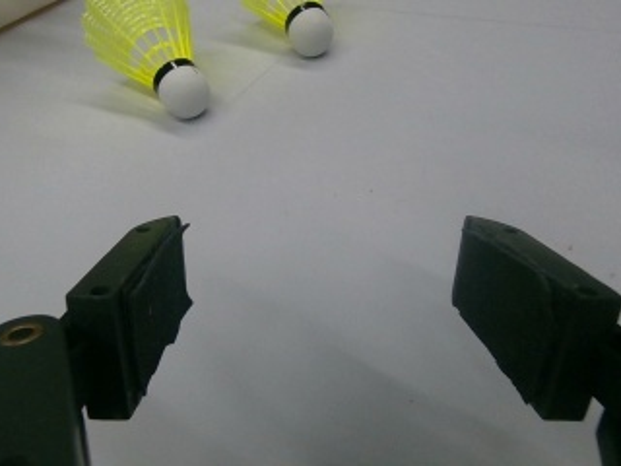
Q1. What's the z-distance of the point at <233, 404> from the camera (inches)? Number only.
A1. 4.7

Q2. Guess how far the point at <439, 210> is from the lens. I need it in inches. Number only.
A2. 6.5

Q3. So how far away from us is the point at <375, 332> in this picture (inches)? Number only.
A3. 5.2

